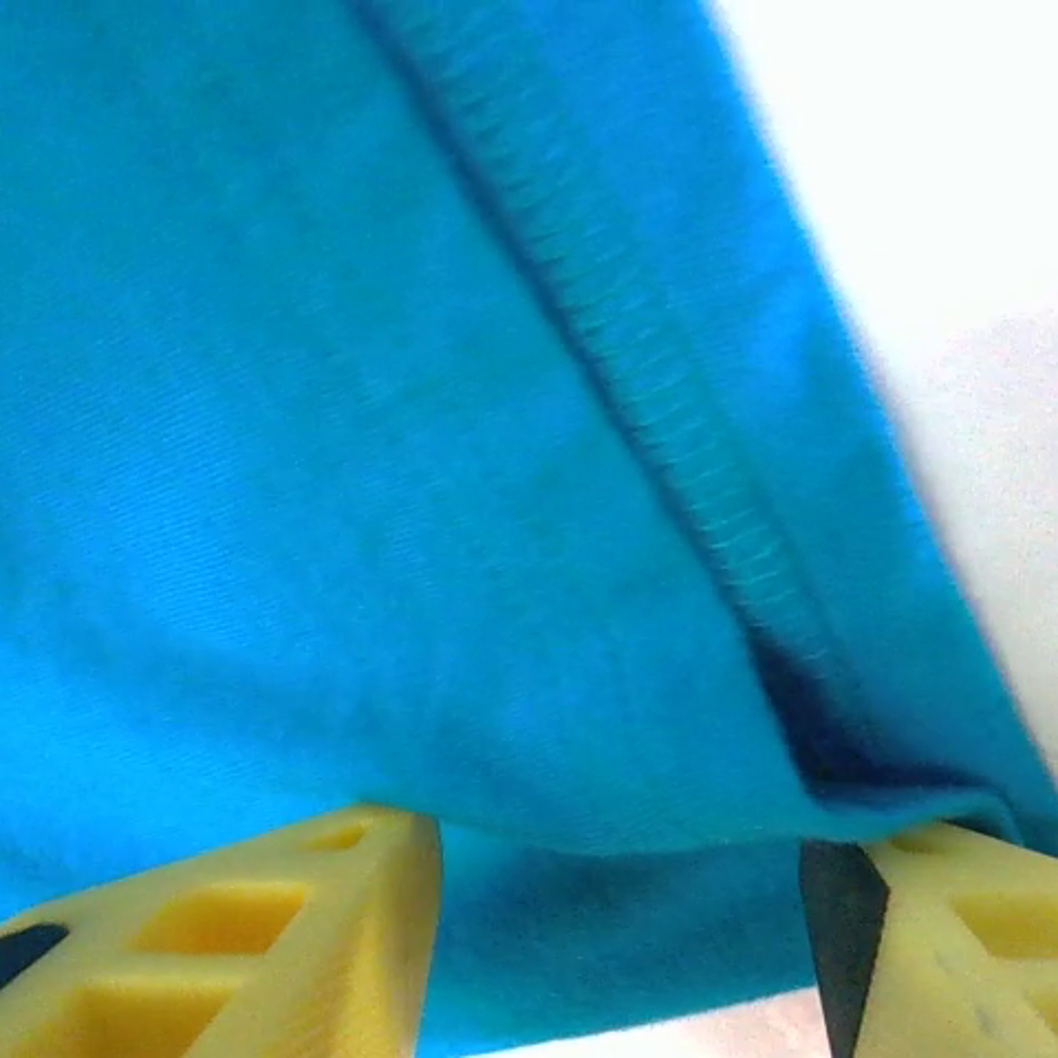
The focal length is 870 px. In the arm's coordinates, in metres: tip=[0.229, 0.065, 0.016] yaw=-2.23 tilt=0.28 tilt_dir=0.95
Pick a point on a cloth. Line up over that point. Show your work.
Cloth: at (404, 430)
Where the gripper would land: (629, 838)
Error right in the picture ≈ -0.022 m
Error up in the picture ≈ 0.043 m
Picture right, in the arm's axes = (cos(yaw), sin(yaw)) = (cos(-2.23), sin(-2.23)) = (-0.612, -0.790)
Picture up, in the arm's axes = (-sin(yaw), cos(yaw)) = (0.790, -0.612)
Move = error right · picture right + error up · picture up = -0.022 · (-0.612, -0.790) + 0.043 · (0.790, -0.612) = (0.047, -0.009) m
Target = tip + move = (0.229, 0.065) + (0.047, -0.009) = (0.276, 0.056) m
Distance to move = √(0.047² + (-0.009)²) = 0.048 m
Lined up to begin with (within 0.02 m)? 0.048 ≥ 0.02, so no
